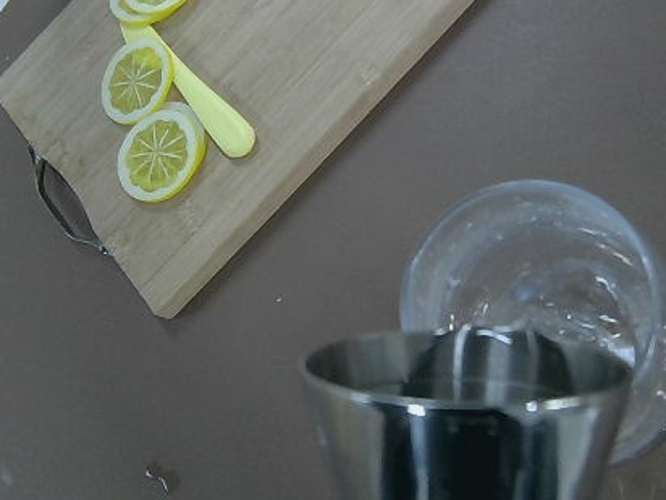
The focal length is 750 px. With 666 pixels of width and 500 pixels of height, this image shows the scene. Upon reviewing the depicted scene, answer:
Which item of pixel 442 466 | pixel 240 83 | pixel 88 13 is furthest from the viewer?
pixel 88 13

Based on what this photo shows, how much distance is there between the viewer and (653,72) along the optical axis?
0.37 meters

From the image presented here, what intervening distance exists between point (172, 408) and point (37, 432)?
9.7 cm

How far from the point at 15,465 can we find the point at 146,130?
0.22 metres

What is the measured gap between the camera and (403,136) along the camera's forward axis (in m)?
0.42

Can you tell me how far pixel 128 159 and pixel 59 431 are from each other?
0.17 meters

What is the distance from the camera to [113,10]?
0.51 metres

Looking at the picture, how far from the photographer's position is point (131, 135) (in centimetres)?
47.6

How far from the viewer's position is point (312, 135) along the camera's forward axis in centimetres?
43.2

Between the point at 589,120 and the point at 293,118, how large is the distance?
0.17 metres

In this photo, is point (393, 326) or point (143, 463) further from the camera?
point (143, 463)

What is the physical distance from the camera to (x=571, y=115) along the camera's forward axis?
1.268 ft

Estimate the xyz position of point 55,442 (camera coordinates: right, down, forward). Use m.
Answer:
(-0.166, 0.115, 0.471)

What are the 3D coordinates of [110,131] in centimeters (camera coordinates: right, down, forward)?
(-14.3, -7.6, 49.4)

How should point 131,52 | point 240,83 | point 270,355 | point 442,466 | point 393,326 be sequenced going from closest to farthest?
point 442,466, point 393,326, point 270,355, point 240,83, point 131,52

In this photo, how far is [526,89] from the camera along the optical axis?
401mm

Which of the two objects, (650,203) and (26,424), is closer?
(650,203)

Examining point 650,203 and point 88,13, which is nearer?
point 650,203

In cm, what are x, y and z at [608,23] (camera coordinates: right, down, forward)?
(14.8, -12.2, 39.1)

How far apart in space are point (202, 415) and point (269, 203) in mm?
125

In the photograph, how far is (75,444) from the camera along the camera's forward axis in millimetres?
465

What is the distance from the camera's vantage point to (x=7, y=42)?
58.5 cm

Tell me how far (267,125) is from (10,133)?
0.738ft
